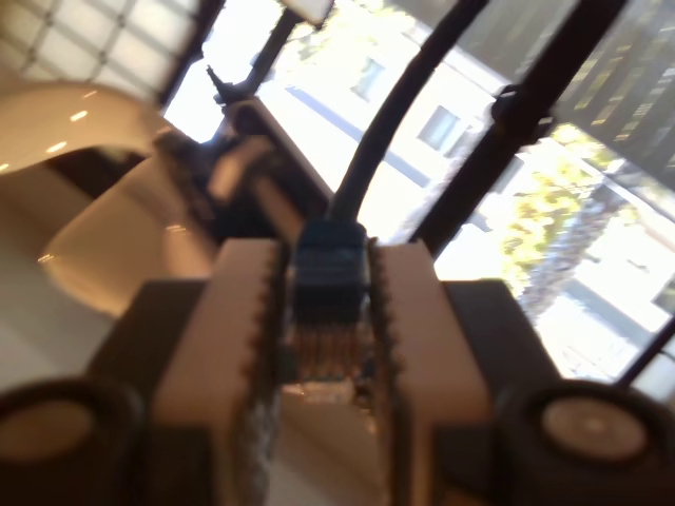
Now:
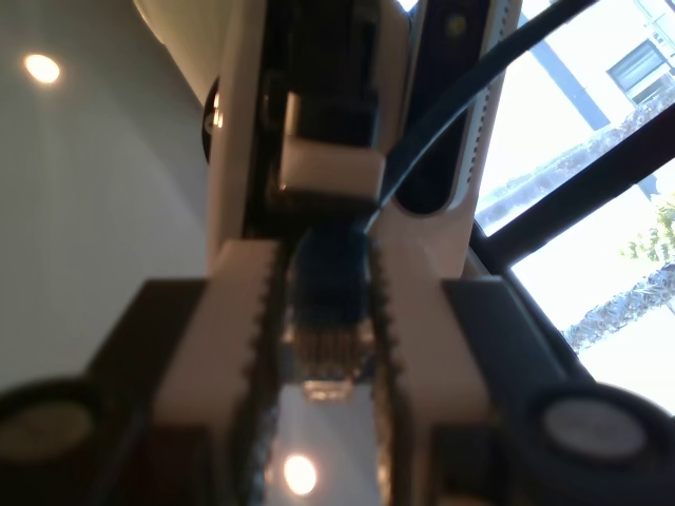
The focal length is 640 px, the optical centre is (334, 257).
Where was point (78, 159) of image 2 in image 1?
out of view
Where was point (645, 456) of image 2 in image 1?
on the gripper
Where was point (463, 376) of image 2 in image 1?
on the gripper
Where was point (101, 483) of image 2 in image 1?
on the gripper
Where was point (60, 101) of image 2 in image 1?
out of view
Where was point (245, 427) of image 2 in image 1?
on the gripper
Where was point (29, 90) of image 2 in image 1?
out of view
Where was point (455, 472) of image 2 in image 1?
on the gripper
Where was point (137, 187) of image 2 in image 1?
out of view
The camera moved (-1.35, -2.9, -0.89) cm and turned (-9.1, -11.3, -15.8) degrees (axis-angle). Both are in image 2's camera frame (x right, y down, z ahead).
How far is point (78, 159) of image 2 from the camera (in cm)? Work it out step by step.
Same point in image 1: out of view, so can't triangulate
Depth by eye ~ 230.7 cm
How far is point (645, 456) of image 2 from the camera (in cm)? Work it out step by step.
Same point in image 1: it moves with the camera, so can't triangulate
Depth by eye ~ 6.7 cm
